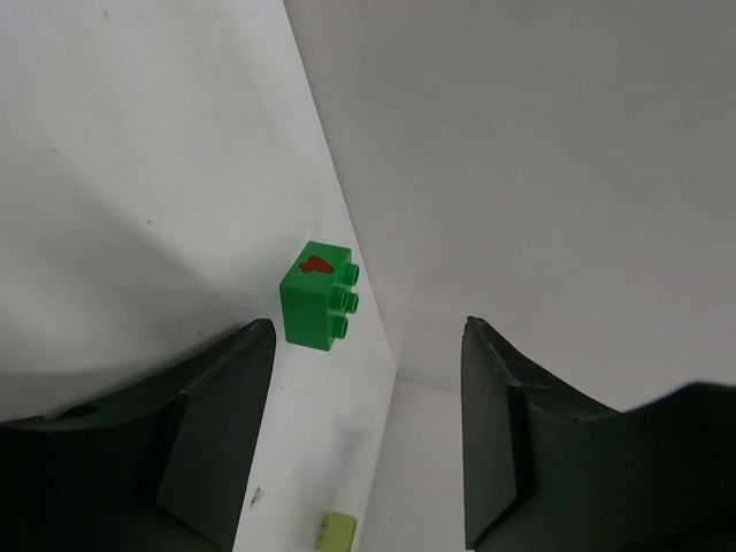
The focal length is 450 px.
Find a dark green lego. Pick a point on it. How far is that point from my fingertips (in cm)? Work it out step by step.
Where the fingertips would meet: at (349, 330), depth ~ 14.9 cm
Dark green lego: at (317, 298), depth ~ 16.9 cm
Forward = object depth - fingertip depth = 16.9 - 14.9 = 2.0 cm
Right of the fingertips ~ -1.3 cm
Down from the fingertips ~ -1.0 cm
Distance = sqrt(forward**2 + right**2 + down**2) = sqrt(2.0**2 + (-1.3)**2 + (-1.0)**2) = 2.6 cm
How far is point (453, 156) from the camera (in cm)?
18.6
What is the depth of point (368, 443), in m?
0.531
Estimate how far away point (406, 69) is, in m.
0.148
